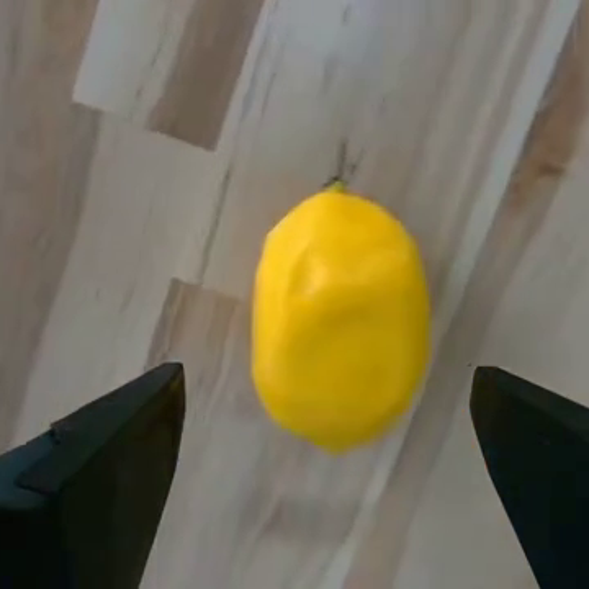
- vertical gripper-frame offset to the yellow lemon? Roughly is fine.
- up: 1 centimetre
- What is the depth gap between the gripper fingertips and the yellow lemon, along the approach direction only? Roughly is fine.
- 2 centimetres
